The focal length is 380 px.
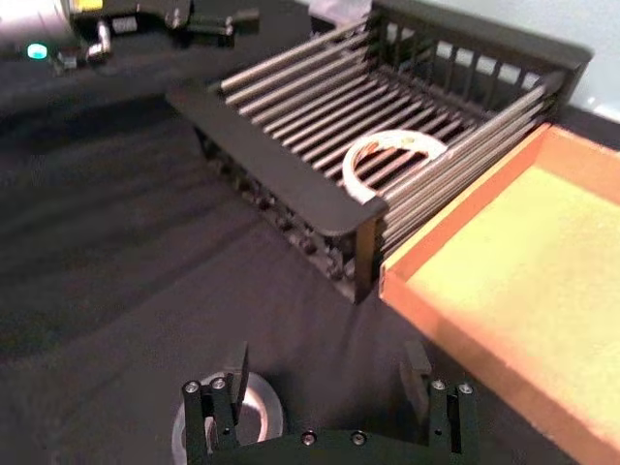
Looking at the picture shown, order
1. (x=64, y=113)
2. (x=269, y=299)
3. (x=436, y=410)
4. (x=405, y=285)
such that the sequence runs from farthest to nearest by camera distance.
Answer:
1. (x=64, y=113)
2. (x=269, y=299)
3. (x=405, y=285)
4. (x=436, y=410)

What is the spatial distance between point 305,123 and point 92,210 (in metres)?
0.225

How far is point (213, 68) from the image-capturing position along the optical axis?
0.521 m

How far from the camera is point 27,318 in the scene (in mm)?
286

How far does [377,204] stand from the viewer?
8.49 inches

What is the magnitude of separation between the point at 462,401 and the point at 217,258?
213mm

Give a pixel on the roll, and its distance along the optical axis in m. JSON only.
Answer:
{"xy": [271, 411], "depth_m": 0.202}

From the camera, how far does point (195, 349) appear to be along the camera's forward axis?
25.7 cm

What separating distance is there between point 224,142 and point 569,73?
0.258 m

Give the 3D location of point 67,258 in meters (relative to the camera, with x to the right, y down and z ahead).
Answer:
(-0.208, 0.017, 0.321)

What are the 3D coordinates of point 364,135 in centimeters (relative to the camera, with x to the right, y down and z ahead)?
(5.1, -10.0, 36.9)

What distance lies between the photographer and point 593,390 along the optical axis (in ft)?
0.704

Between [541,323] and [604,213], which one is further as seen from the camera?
[604,213]

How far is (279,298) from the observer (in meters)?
0.276

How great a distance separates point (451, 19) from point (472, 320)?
27.0 centimetres

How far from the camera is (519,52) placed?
301 millimetres

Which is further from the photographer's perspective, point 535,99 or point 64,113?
point 64,113

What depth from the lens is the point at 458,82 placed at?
0.406 metres
